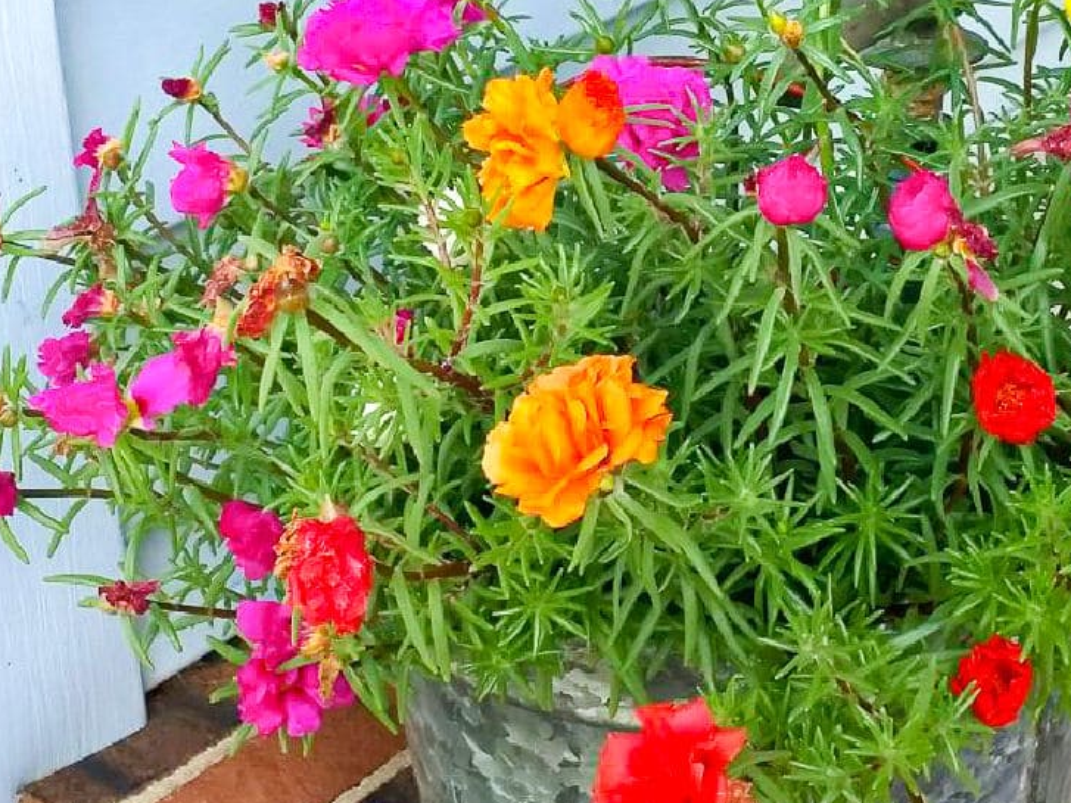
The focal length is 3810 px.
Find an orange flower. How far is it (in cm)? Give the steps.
Position in the image: (573, 436)
Edge pixels: (498, 491), (660, 388)
Apparent size = sqrt((660 - 498)^2 + (491 - 388)^2) = 192 px
Physical size: about 5.5 cm
Distance = focal length * physical size / apparent size = 3810 * 5.5 / 192 = 109.1 cm
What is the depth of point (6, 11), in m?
1.442
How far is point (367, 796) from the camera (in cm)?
156.6
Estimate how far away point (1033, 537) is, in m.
1.199
